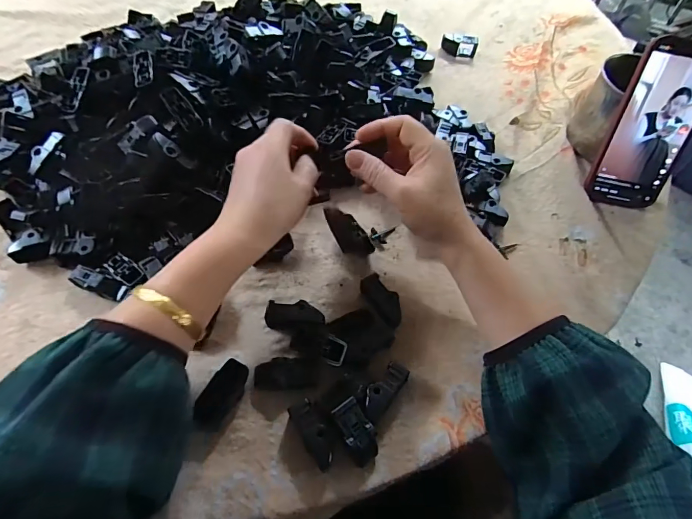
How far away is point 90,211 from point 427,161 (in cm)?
30.4

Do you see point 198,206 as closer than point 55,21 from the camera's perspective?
Yes

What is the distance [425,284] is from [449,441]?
138 mm

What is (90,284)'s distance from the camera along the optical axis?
1.190ft

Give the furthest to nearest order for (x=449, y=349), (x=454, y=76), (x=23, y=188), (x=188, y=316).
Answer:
(x=454, y=76) > (x=23, y=188) > (x=449, y=349) > (x=188, y=316)

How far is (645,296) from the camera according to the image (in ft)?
4.310

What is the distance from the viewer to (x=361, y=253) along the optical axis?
0.391 m

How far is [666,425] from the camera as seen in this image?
1046 millimetres

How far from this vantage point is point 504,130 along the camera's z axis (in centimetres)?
48.5

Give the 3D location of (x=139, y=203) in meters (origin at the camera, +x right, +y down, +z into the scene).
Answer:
(-0.185, -0.050, 0.383)

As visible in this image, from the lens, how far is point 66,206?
0.394m

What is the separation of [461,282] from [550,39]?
1.661ft

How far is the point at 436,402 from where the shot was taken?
32.3 cm

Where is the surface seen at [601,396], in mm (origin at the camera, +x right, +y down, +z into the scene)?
(169, 90, 255)

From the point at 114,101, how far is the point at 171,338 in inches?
10.63

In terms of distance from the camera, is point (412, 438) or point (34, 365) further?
point (412, 438)

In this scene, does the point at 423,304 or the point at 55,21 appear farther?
the point at 55,21

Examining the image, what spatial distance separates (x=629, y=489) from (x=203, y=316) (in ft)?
0.967

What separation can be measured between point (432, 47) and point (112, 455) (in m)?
0.613

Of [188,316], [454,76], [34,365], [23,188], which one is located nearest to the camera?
[34,365]

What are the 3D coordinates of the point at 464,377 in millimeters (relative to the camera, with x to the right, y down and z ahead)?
(101, 99, 332)

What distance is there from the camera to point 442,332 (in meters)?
0.355

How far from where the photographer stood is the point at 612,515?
23.3 centimetres
